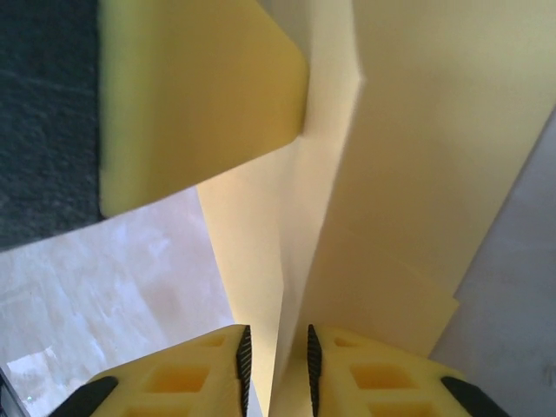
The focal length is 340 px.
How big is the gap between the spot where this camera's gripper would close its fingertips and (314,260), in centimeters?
2.4

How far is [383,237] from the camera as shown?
8.6 centimetres

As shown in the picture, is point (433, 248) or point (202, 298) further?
point (202, 298)

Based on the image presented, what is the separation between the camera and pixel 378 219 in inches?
3.40

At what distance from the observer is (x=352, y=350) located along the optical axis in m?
0.074

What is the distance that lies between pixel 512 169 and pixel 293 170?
0.053 metres

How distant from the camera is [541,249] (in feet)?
0.222

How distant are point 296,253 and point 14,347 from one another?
273 millimetres

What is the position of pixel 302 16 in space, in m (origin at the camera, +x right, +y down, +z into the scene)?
(0.007, -0.053, 0.091)

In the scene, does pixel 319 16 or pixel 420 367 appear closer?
pixel 420 367

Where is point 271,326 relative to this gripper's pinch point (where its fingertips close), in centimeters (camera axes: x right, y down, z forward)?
(-0.3, 0.1, 1.4)

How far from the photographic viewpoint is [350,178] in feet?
0.292

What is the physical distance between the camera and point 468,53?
0.072 m

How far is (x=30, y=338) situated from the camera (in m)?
0.235

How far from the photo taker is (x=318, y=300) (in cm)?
9.5

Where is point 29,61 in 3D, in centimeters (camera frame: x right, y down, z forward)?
(-2.4, -1.5, 3.3)

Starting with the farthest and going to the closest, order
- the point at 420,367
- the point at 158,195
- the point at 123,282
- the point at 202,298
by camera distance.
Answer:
the point at 123,282 → the point at 202,298 → the point at 420,367 → the point at 158,195

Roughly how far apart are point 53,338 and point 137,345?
3.78 inches

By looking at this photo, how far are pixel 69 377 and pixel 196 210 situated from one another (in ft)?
0.522

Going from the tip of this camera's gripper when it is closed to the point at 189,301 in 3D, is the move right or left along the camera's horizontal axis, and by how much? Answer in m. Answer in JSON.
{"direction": "left", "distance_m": 0.035}

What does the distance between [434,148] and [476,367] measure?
0.051 m

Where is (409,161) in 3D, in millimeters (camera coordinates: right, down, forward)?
(31, -12, 81)

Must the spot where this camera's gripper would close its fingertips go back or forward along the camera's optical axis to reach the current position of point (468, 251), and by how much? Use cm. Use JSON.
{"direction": "back", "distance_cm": 1.8}

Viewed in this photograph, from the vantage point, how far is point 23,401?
0.835 feet

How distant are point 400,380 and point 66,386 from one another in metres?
0.222

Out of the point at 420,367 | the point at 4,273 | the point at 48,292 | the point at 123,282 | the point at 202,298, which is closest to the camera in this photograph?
the point at 420,367

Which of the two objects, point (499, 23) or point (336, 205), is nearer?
point (499, 23)
